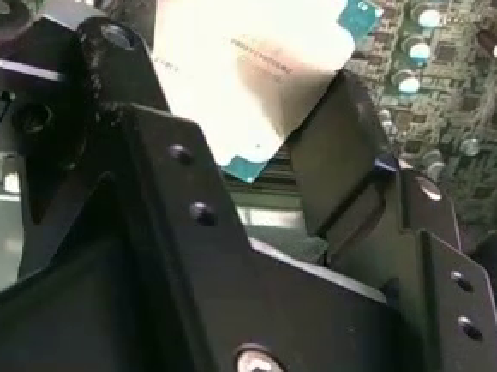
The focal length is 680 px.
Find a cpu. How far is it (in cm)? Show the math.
Position in the image: (249, 60)
Opposite edges: (158, 0), (318, 99)
Size in the image = sqrt((318 - 158)^2 + (99 - 0)^2) = 188 px
Physical size: about 4.2 cm
Depth = focal length * physical size / size in the image = 680 * 4.2 / 188 = 15.2 cm
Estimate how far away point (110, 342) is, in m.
0.067
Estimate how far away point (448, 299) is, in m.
0.088
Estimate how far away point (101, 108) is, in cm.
9.4
